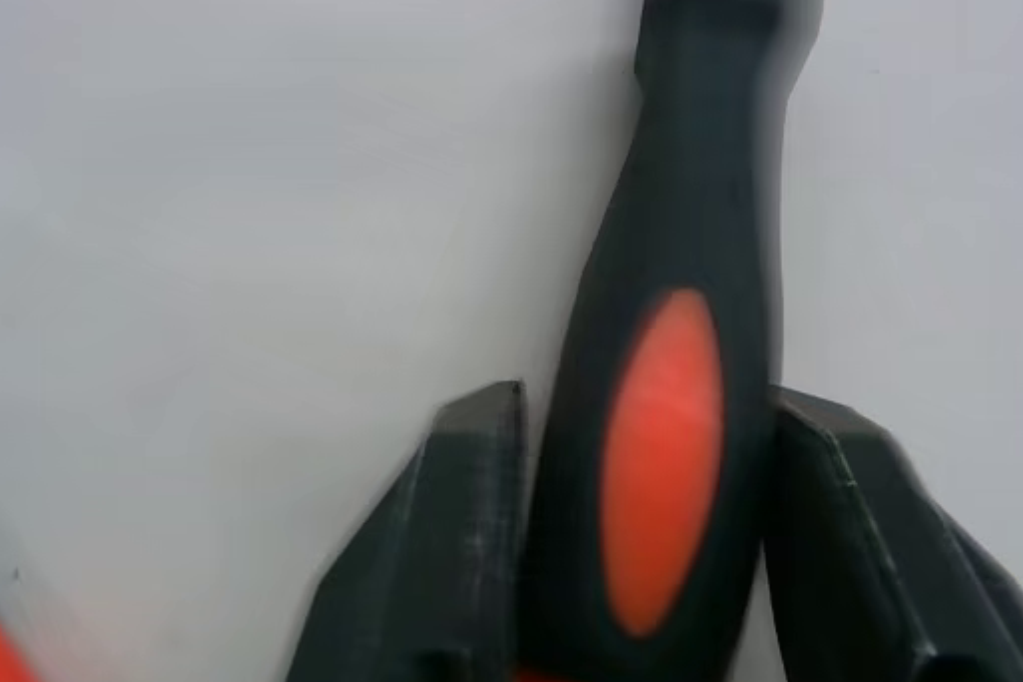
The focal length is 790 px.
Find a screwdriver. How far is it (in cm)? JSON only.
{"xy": [643, 539], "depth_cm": 7.7}
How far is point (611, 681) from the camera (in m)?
0.076
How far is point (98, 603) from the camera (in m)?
0.095
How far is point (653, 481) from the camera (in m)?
0.079
